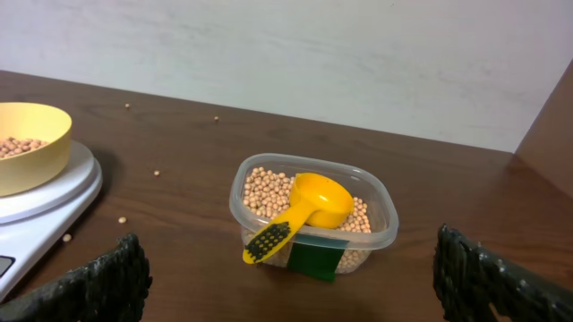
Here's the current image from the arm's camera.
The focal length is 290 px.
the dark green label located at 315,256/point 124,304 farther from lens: dark green label located at 315,256
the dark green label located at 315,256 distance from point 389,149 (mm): 371
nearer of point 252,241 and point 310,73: point 252,241
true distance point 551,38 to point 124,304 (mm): 766
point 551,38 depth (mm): 544
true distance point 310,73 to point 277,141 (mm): 163
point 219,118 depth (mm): 552
